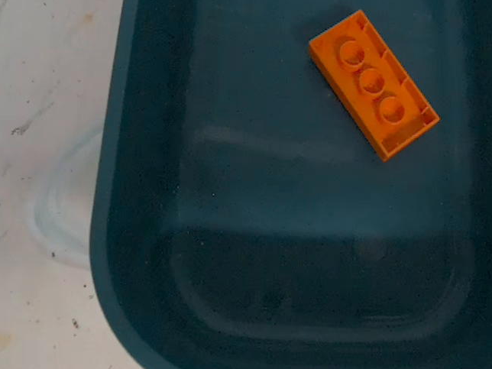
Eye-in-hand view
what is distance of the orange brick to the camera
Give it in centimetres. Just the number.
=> 24.6
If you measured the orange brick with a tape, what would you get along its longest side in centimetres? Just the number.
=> 6.4
